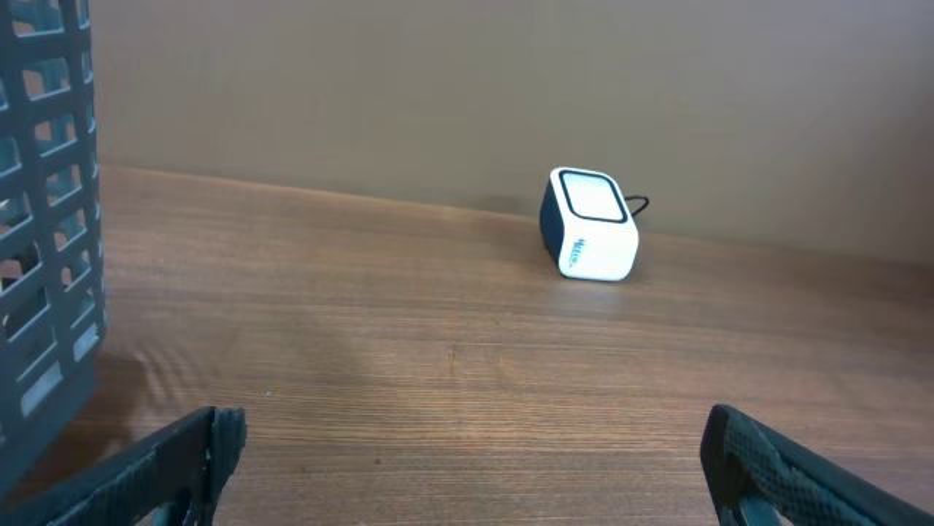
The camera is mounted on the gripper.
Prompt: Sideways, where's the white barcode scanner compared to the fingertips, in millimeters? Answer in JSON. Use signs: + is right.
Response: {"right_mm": 126}

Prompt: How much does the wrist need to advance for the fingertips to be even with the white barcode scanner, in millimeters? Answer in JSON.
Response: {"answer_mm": 407}

